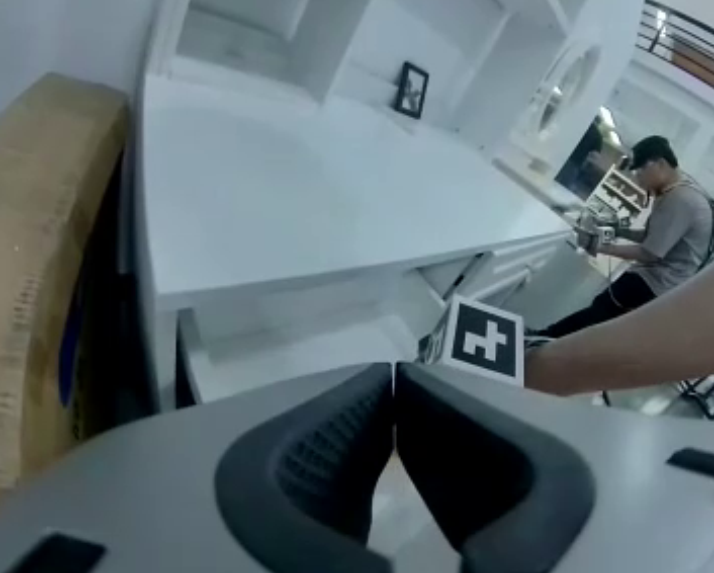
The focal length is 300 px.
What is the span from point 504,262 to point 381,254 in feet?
1.065

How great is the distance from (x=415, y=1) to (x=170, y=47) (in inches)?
26.79

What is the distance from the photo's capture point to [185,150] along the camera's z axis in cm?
24.0

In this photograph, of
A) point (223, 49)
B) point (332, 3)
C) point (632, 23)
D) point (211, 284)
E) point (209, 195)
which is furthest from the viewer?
point (632, 23)

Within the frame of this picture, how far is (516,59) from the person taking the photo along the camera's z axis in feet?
2.557

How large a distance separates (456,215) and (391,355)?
0.224 meters

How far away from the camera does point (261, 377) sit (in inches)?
13.57

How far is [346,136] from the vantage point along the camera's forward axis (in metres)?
0.448

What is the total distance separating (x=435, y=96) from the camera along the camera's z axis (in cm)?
90.2

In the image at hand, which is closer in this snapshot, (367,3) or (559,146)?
(367,3)

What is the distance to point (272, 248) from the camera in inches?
8.29

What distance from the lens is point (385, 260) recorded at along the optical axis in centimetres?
25.7

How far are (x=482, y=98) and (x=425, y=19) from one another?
1.273 ft

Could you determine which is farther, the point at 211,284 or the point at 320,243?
the point at 320,243

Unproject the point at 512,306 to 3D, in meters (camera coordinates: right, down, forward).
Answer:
(1.045, 0.171, 1.952)

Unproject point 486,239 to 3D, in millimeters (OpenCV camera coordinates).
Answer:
(173, -58, 384)

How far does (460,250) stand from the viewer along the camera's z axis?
1.088 feet

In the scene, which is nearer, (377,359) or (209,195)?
(209,195)

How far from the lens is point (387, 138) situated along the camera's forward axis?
1.791ft

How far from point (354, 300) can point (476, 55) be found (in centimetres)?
100.4

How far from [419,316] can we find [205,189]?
1.203 feet

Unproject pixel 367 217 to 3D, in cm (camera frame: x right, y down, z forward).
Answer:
(0.9, -6.7, 29.4)

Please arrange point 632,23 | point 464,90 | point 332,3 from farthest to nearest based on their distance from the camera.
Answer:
1. point 632,23
2. point 464,90
3. point 332,3
